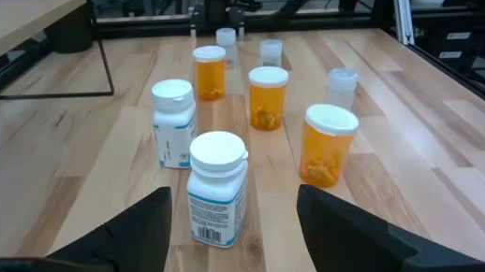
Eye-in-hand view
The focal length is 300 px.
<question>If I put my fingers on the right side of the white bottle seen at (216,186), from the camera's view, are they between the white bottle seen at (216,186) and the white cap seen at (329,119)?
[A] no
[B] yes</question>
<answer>[B]</answer>
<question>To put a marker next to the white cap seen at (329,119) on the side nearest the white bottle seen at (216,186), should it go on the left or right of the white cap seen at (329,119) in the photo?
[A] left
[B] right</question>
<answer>[A]</answer>
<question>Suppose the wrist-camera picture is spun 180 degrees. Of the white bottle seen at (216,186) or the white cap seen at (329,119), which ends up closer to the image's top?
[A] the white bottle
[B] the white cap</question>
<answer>[A]</answer>
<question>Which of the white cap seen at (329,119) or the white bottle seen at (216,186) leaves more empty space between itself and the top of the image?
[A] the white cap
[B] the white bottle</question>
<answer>[B]</answer>
